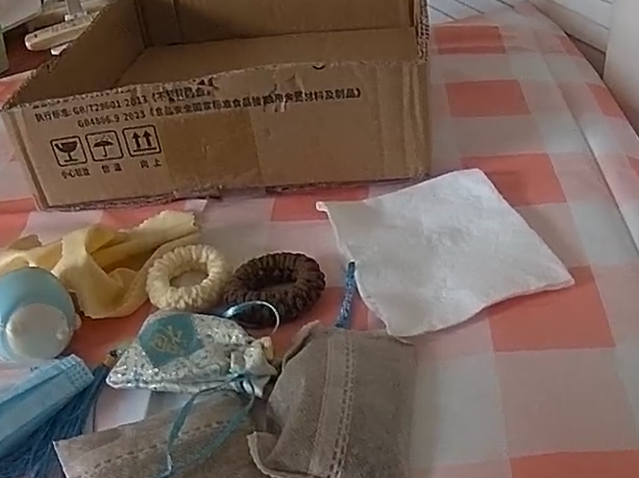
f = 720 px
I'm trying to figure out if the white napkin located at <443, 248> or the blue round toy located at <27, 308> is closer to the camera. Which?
Should be the blue round toy.

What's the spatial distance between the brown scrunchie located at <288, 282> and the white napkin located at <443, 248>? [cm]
8.1 cm

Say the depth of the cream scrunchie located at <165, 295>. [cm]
About 33.7 cm.

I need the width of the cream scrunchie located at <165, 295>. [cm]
I'd say 4.0 cm.

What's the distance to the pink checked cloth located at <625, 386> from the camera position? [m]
The depth is 0.292 m.

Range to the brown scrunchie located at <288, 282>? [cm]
Roughly 36.0 cm from the viewpoint.

